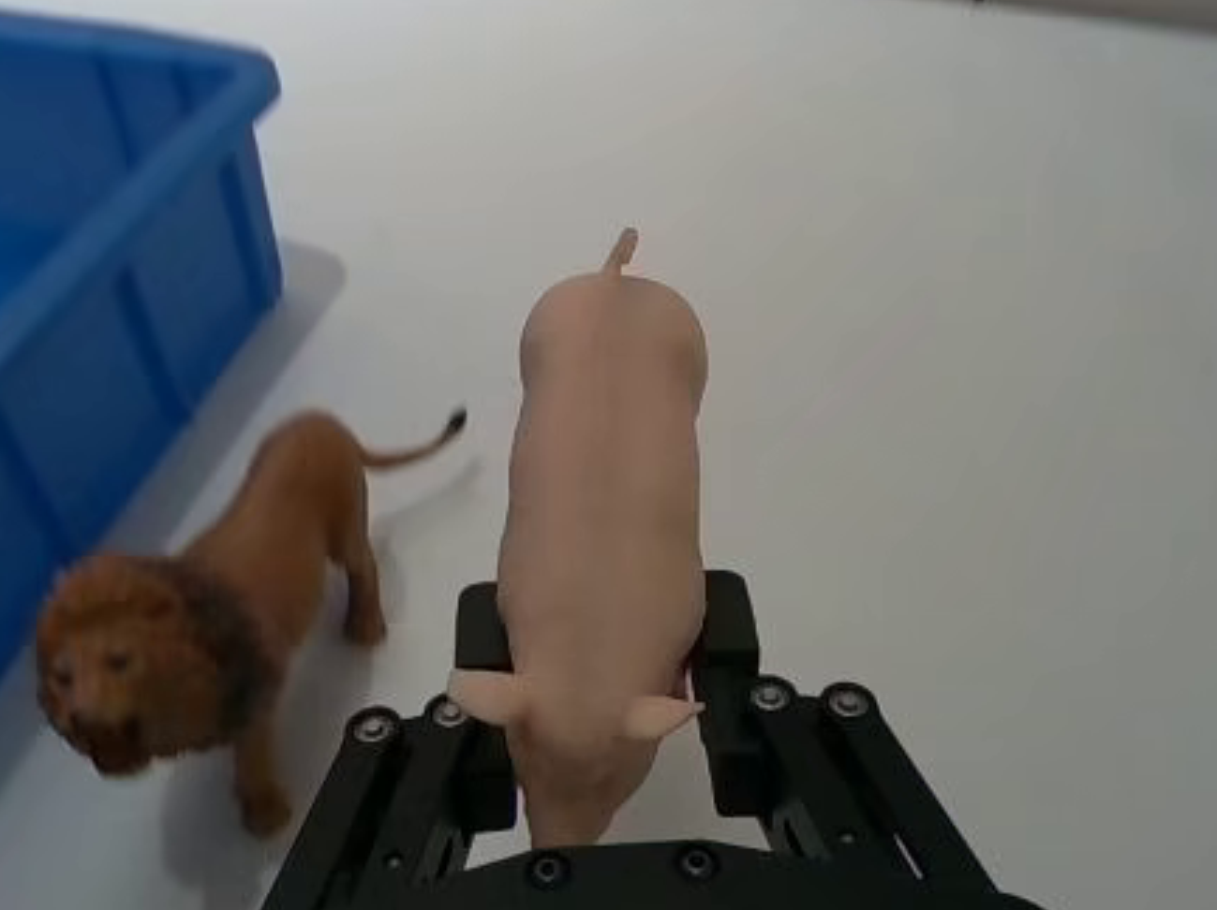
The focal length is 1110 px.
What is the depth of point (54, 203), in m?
0.33
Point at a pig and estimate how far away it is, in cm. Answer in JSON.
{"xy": [605, 459], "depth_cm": 16.1}
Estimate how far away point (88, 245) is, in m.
0.23
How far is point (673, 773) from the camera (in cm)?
21.9
